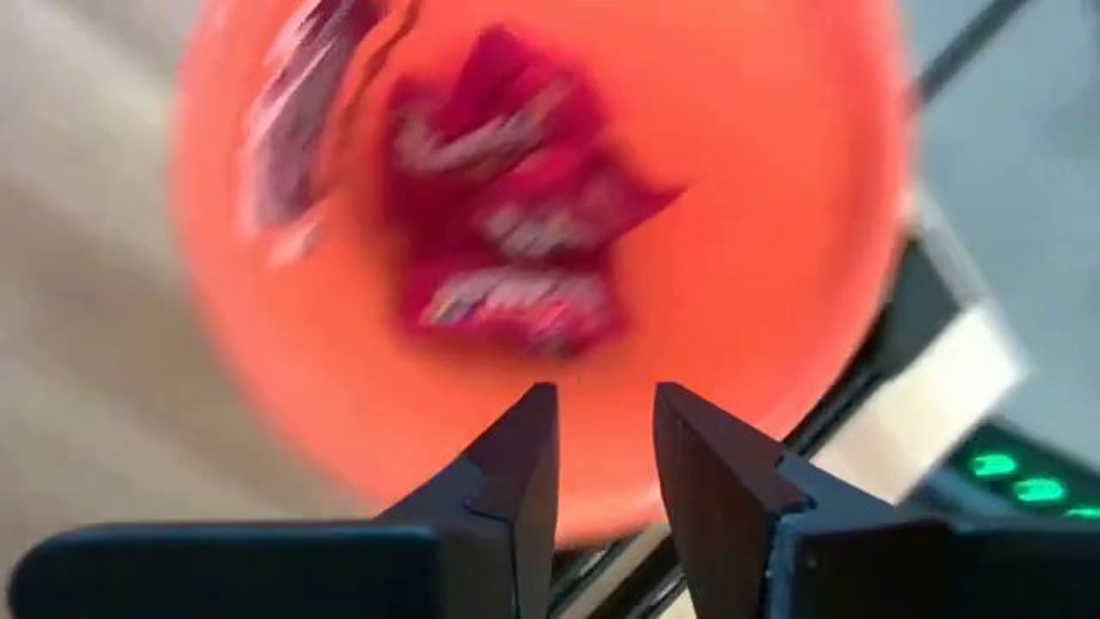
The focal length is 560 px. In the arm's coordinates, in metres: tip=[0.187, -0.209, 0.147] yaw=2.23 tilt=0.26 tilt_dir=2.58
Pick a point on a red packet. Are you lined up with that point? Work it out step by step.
Red packet: at (478, 300)
Spot straight below the gripper: (533, 300)
Gap right in the image: about -0.019 m
Gap up in the image: about 0.002 m
Image right, in the arm's axes = (cos(yaw), sin(yaw)) = (cos(2.23), sin(2.23)) = (-0.612, 0.790)
Image up, in the arm's axes = (-sin(yaw), cos(yaw)) = (-0.790, -0.612)
Move = gap right * image right + gap up * image up = -0.019 * (-0.612, 0.790) + 0.002 * (-0.790, -0.612) = (0.010, -0.016) m
New position = tip + move = (0.187, -0.209) + (0.010, -0.016) = (0.197, -0.225) m
Distance to move = sqrt(0.010^2 + (-0.016)^2) = 0.019 m
Lined up (within 0.02 m)? 0.019 < 0.02, so yes
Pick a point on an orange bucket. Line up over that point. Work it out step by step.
Orange bucket: at (750, 86)
Spot straight below the gripper: (533, 300)
Gap right in the image: about 0.065 m
Gap up in the image: about 0.067 m
Image right, in the arm's axes = (cos(yaw), sin(yaw)) = (cos(2.23), sin(2.23)) = (-0.612, 0.790)
Image up, in the arm's axes = (-sin(yaw), cos(yaw)) = (-0.790, -0.612)
Move = gap right * image right + gap up * image up = 0.065 * (-0.612, 0.790) + 0.067 * (-0.790, -0.612) = (-0.093, 0.010) m
New position = tip + move = (0.187, -0.209) + (-0.093, 0.010) = (0.094, -0.199) m
Distance to move = sqrt((-0.093)^2 + 0.010^2) = 0.094 m
Lined up before moving (within 0.02 m)? 0.094 >= 0.02, so no
